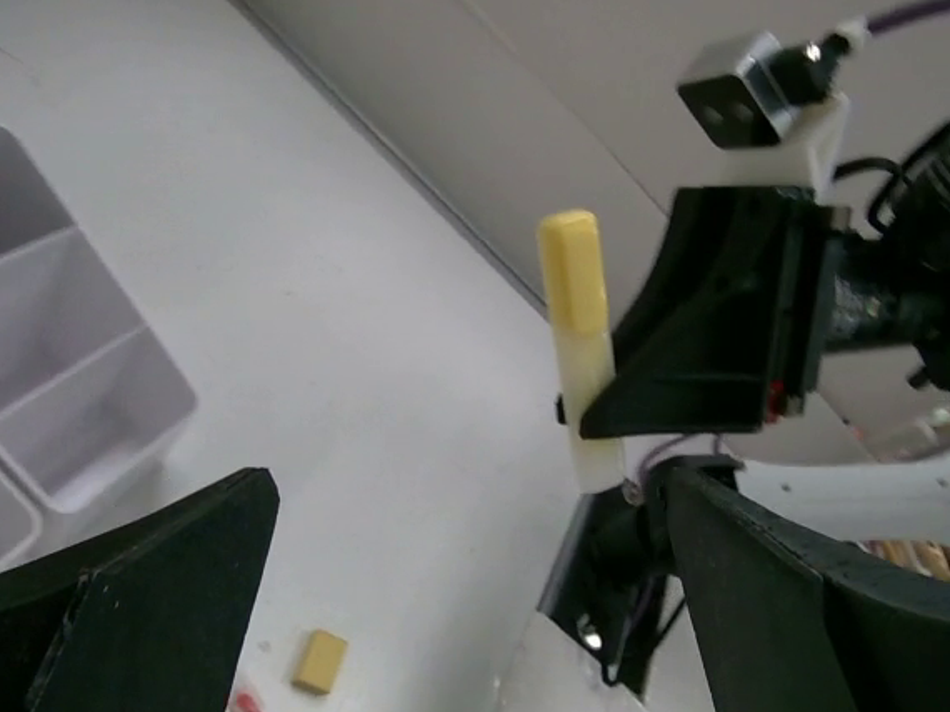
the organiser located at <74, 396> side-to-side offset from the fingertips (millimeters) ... left: 204
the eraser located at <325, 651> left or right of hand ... left
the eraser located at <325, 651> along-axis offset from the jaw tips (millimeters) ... 53
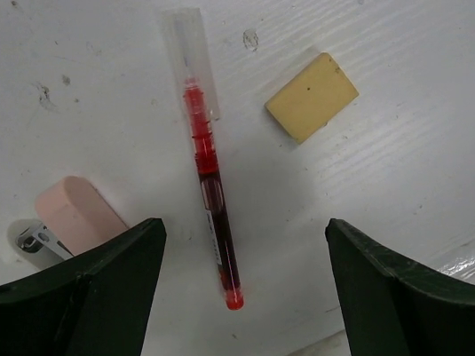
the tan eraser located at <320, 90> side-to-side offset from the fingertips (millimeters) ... right: 31
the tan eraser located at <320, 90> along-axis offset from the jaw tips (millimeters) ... 36
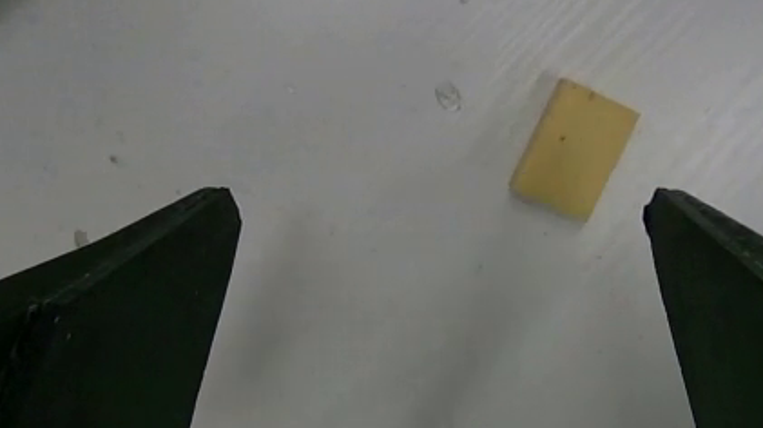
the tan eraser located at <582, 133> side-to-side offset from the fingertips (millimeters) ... right: 35
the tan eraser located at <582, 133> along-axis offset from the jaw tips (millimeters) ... 32
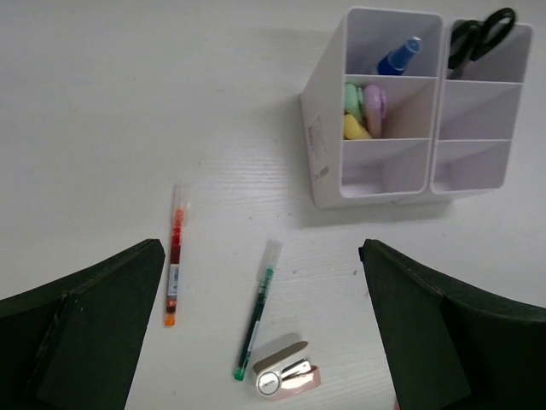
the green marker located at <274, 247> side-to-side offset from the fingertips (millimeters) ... right: 5
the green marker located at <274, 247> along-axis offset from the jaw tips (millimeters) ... 111
